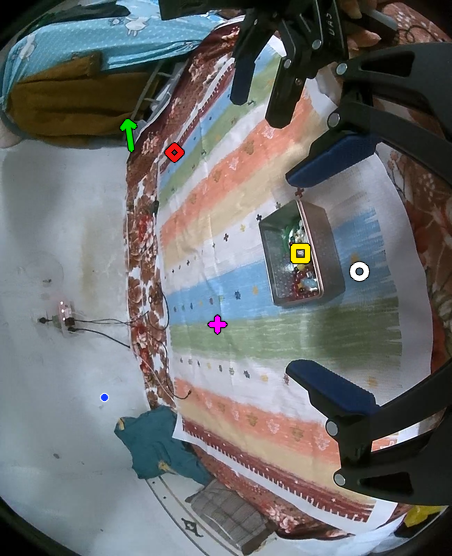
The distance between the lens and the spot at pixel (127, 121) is 989 mm.
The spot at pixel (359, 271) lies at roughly 256 mm from the camera.
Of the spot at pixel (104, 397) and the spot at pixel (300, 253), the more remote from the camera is the spot at pixel (104, 397).
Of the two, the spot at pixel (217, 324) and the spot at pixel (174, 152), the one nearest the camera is the spot at pixel (217, 324).
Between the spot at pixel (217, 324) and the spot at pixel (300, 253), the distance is 305 mm.
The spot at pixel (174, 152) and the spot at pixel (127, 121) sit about 590 mm from each other.
